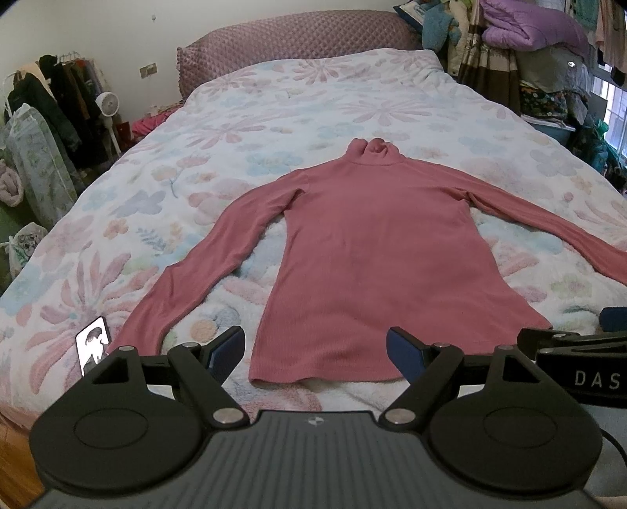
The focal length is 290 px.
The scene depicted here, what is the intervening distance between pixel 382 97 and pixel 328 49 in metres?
0.976

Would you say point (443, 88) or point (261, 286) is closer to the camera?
point (261, 286)

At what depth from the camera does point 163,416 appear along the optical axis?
0.055m

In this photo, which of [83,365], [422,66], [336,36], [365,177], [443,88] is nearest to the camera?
[83,365]

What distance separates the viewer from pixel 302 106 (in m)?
1.136

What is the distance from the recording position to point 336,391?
0.942ft

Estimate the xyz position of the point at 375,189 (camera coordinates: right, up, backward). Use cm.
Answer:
(12.7, 14.2, -55.9)

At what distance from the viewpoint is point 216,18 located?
166.3 centimetres

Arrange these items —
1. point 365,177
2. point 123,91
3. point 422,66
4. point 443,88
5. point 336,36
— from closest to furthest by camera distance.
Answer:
1. point 365,177
2. point 443,88
3. point 422,66
4. point 336,36
5. point 123,91

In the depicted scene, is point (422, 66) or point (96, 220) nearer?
point (96, 220)

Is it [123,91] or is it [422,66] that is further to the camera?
[123,91]

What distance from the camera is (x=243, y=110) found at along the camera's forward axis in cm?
122.9

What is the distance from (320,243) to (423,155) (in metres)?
0.434

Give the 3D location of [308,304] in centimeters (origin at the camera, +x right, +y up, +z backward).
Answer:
(-0.4, -5.6, -36.8)

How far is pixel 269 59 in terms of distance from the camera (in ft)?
5.628

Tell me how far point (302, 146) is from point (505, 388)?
82.7 cm

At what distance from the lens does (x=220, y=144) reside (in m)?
0.915

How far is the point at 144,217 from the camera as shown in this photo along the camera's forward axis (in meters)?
0.610

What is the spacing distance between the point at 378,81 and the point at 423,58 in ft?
1.393

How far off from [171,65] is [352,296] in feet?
8.720

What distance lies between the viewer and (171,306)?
38.6 cm

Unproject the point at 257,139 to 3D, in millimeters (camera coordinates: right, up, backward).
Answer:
(-181, 401, -892)

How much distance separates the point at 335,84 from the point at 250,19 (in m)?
1.151
